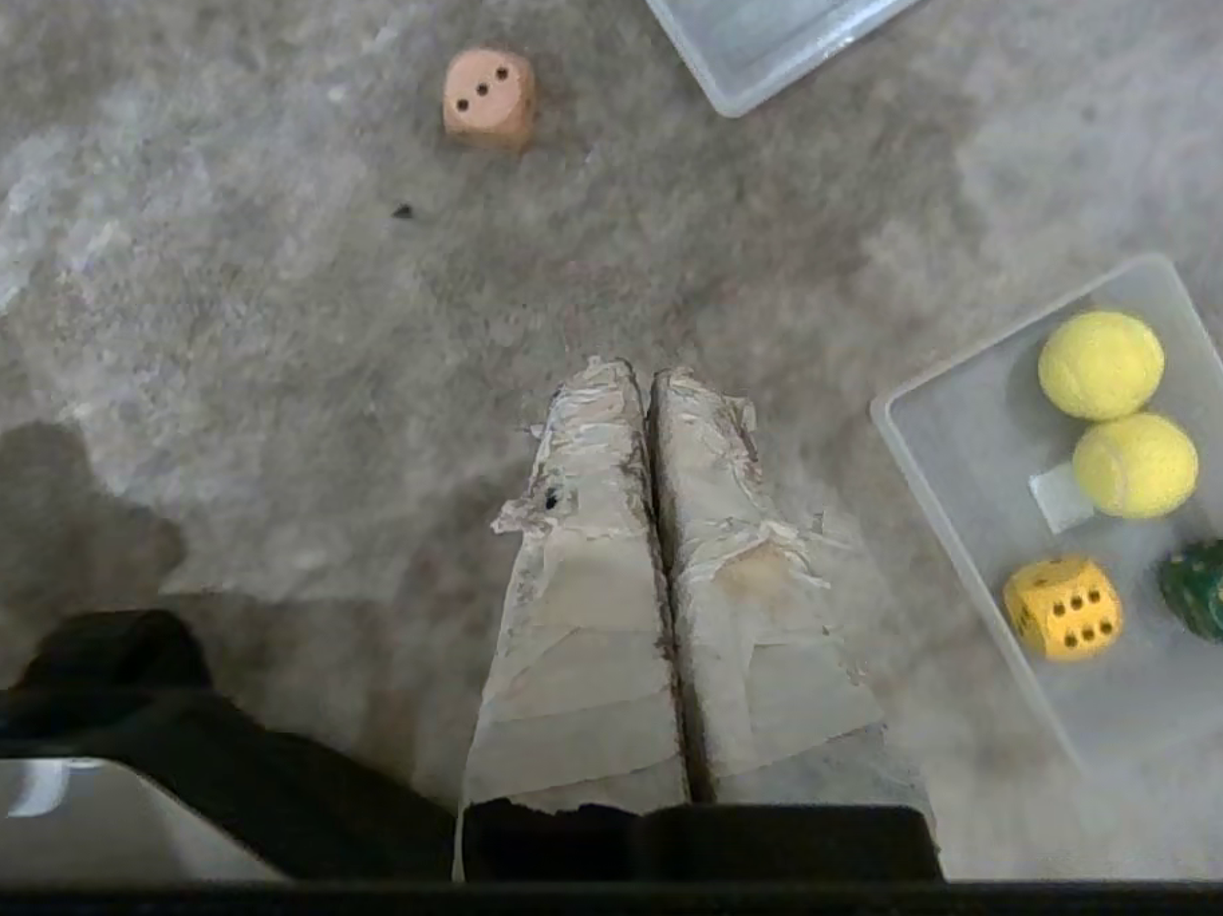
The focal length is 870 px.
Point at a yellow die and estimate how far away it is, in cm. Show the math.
Position in the image: (1061, 608)
Edges: (1046, 560), (1081, 657)
Size in pixels = √((1081 - 1046)² + (657 - 560)²) = 103 px
Actual size ≈ 6.2 cm
Distance = focal length · actual size / size in pixels = 870 · 6.2 / 103 = 52.4 cm
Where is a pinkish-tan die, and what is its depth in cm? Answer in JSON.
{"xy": [488, 94], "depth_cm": 51.9}
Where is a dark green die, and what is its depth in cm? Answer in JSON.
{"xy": [1222, 591], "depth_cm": 51.4}
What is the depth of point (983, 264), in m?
0.556
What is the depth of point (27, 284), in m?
0.602
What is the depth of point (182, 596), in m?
0.616
